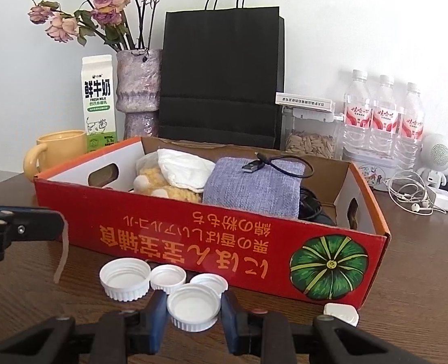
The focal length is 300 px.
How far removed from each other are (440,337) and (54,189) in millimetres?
372

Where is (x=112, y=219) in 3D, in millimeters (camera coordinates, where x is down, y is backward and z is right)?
(31, -247, -95)

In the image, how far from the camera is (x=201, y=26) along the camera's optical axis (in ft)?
1.874

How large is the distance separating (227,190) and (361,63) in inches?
20.09

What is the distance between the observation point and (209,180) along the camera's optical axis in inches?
12.12

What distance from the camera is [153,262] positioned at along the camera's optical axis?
252mm

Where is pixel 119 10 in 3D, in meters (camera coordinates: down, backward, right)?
(-0.363, -0.526, -0.200)

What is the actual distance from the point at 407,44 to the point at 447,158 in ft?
0.849

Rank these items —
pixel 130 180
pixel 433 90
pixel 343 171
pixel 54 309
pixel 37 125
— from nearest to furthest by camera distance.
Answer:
pixel 54 309 → pixel 343 171 → pixel 130 180 → pixel 433 90 → pixel 37 125

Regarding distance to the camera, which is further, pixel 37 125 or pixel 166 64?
pixel 37 125

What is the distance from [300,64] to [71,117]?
684mm

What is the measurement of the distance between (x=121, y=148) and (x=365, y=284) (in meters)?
0.357

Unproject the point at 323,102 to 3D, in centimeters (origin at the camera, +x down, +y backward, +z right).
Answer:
(-13.4, -47.2, 16.5)

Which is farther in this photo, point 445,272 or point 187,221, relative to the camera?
point 445,272

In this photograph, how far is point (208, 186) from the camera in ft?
0.979

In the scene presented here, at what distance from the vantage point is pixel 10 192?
412 millimetres

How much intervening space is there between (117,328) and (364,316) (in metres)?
0.206

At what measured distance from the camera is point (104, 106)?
625mm

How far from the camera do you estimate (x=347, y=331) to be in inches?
3.03

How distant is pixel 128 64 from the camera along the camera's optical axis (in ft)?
2.014

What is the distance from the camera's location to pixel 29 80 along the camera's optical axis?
86.6 cm

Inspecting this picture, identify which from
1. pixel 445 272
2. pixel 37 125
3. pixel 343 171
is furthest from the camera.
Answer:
pixel 37 125

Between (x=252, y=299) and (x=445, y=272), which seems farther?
(x=445, y=272)
